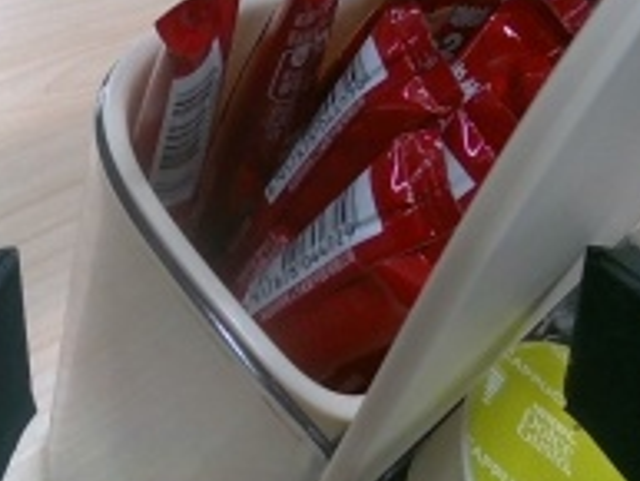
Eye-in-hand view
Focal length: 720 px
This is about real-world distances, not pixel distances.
Measure how far pixel (283, 412) and pixel (399, 187) are from each other. Reply in plain English. The straight-line distance between pixel (283, 412) and pixel (399, 187) is 3.6 centimeters.
Measure how far pixel (273, 379) and pixel (157, 213) are from each other. Reply in plain English. The straight-line distance between pixel (273, 379) and pixel (157, 213) is 2.9 centimeters.
Measure how far pixel (87, 41) and pixel (631, 316) are from each other. Reply in plain English. The straight-line distance between pixel (87, 41) and pixel (631, 316) is 29.8 centimeters.
I'd like the distance from the camera to pixel (157, 213). Reply in plain English. Pixel (157, 213) lies at roughly 10.0 centimeters from the camera.
